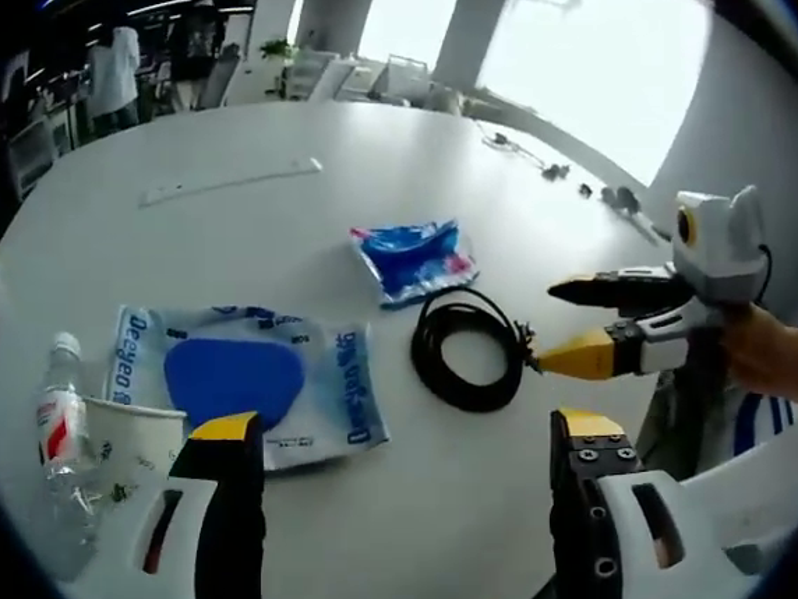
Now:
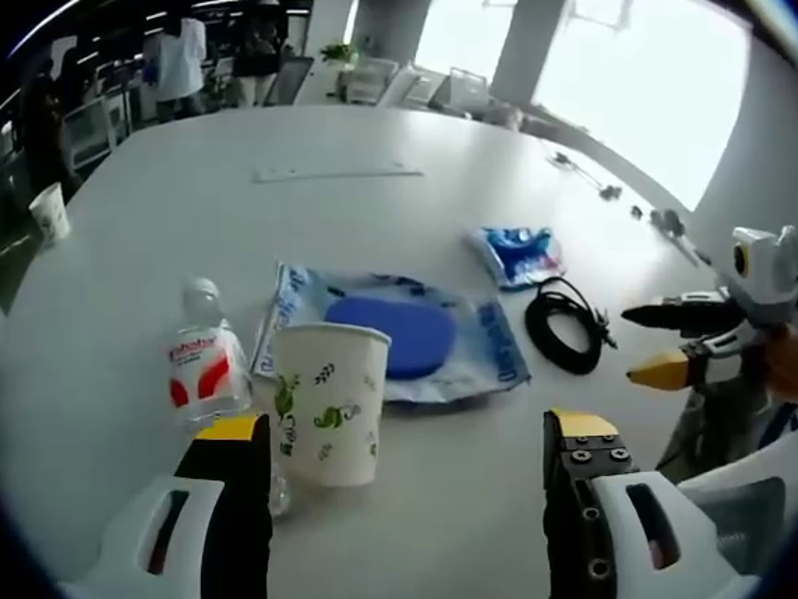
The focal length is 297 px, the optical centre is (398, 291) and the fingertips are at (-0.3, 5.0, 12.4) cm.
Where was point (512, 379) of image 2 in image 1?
[365, 440]
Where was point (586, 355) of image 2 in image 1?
[495, 386]
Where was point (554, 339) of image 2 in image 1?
[447, 372]
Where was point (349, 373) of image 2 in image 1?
[126, 452]
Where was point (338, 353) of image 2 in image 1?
[119, 431]
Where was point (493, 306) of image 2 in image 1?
[356, 337]
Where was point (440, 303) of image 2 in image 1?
[291, 338]
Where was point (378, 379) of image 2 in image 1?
[158, 457]
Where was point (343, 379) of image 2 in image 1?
[122, 458]
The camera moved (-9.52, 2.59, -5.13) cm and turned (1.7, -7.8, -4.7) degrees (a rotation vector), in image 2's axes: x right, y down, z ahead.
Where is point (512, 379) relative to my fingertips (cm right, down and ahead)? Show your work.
In image 1: (365, 440)
Lens distortion: too large to triangulate
Depth ~ 21.4 cm
Right of the camera ~ 9.0 cm
Down from the camera ~ 6.9 cm
From the fingertips = (right, down, depth) - fingertips = (9.0, 6.9, 21.4) - (-0.3, 5.0, 12.4) = (9.3, 1.9, 9.0) cm
Between the fingers? no
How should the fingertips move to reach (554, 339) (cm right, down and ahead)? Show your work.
In image 1: (447, 372)
Lens distortion: too large to triangulate
Depth ~ 26.8 cm
Right of the camera ~ 15.8 cm
Down from the camera ~ 4.9 cm
From the fingertips = (right, down, depth) - fingertips = (15.8, 4.9, 26.8) - (-0.3, 5.0, 12.4) = (16.1, -0.1, 14.4) cm
Between the fingers? no
